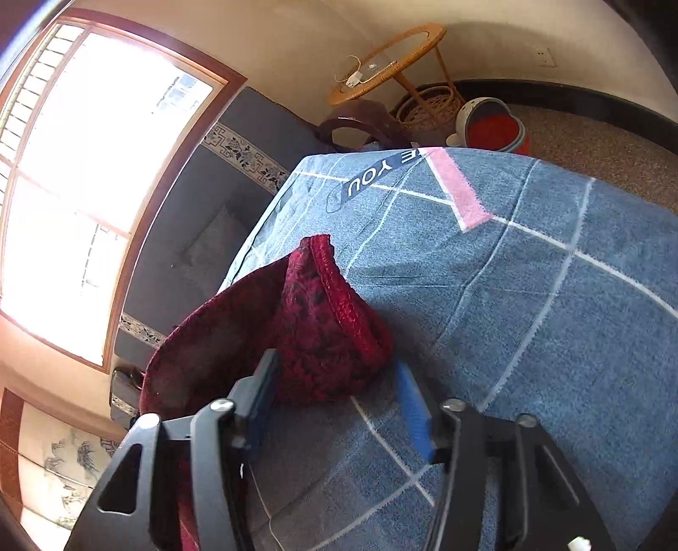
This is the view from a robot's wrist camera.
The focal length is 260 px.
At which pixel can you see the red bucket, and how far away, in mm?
column 495, row 127, 507mm
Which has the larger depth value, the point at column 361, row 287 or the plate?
I can't see the plate here.
